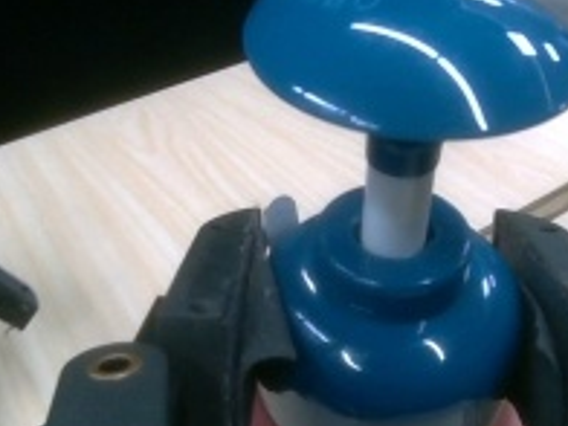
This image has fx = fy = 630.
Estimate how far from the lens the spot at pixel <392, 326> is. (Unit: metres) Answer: 0.070
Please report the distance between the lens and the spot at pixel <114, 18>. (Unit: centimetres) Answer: 101.8
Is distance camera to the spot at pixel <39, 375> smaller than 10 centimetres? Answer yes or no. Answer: No.
